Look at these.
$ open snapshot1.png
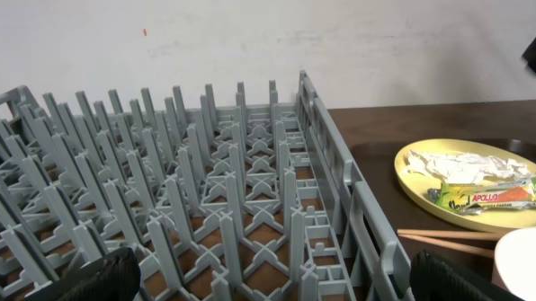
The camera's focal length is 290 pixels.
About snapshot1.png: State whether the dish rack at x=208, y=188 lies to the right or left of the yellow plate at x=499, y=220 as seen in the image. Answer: left
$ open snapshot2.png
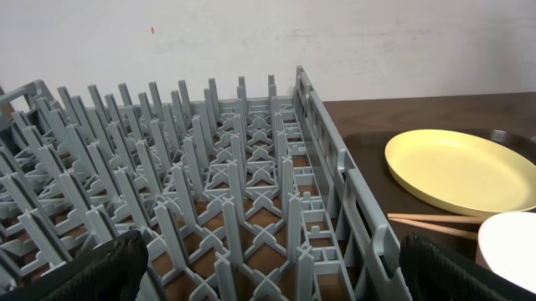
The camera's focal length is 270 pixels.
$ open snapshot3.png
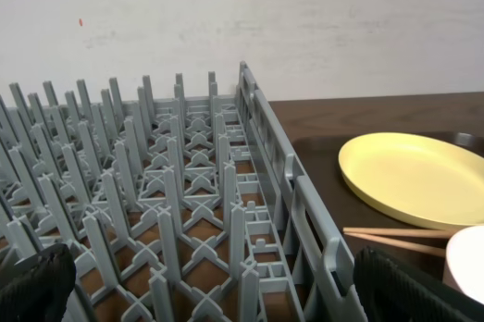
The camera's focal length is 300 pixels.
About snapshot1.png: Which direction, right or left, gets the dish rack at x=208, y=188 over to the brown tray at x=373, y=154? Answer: right
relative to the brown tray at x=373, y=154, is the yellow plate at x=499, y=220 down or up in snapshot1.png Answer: down
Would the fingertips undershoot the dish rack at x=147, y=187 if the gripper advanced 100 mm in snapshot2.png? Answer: yes
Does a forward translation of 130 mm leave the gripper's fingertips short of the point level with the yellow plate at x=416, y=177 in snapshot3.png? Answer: yes
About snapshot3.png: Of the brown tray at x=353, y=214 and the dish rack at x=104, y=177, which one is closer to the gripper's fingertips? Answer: the dish rack
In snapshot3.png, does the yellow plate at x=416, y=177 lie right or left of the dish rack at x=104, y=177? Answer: right
